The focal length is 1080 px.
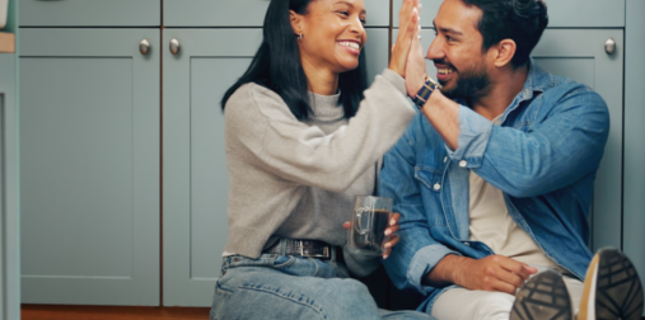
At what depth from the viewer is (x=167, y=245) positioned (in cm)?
242

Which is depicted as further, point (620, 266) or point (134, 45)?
point (134, 45)

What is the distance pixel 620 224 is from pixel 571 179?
24 centimetres

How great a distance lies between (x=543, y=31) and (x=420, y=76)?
35 cm

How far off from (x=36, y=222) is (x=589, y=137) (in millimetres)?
1221

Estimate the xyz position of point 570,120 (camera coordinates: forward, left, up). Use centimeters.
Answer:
(213, -48, 8)

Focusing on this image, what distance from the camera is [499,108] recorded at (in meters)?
2.25

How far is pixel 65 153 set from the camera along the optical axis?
242 cm

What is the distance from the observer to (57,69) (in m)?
2.41

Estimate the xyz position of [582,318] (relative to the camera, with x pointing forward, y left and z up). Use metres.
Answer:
(1.60, -0.38, -0.23)

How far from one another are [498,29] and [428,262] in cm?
49

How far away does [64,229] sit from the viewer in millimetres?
2430

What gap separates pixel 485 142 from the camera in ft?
6.80

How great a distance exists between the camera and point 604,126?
217 centimetres

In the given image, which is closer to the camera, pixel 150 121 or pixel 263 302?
pixel 263 302

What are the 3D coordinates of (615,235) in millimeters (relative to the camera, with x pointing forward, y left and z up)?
(2308, -619, -161)

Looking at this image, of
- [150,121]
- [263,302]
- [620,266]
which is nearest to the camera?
[620,266]

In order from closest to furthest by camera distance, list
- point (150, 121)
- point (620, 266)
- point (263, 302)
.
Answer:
point (620, 266), point (263, 302), point (150, 121)

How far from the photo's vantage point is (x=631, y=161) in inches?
90.7

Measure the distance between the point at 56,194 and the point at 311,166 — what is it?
693mm

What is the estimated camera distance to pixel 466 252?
2.18m

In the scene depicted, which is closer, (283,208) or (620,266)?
(620,266)

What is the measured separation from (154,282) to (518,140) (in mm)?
885
